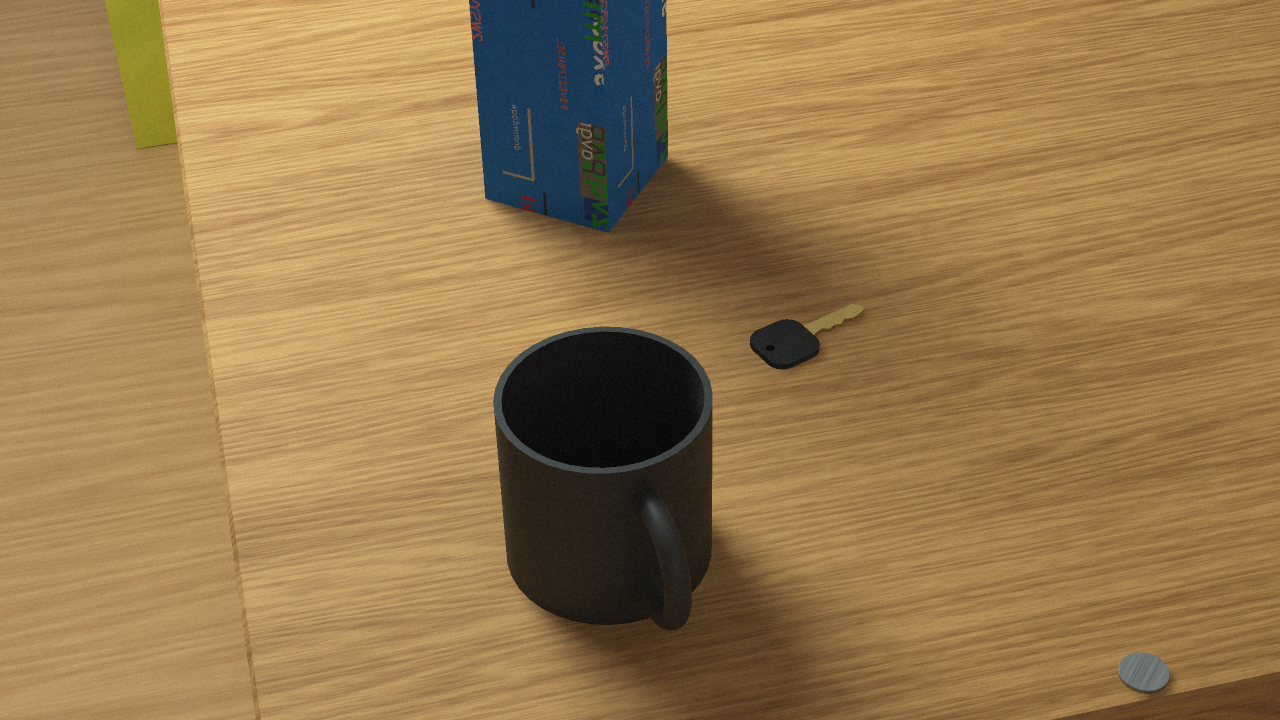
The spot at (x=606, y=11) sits ninety-one centimetres from the camera.
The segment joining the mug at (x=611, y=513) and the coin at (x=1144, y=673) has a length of twenty-one centimetres.
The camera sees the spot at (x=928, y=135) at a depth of one hundred four centimetres.
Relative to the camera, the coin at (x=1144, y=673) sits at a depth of seventy-seven centimetres.
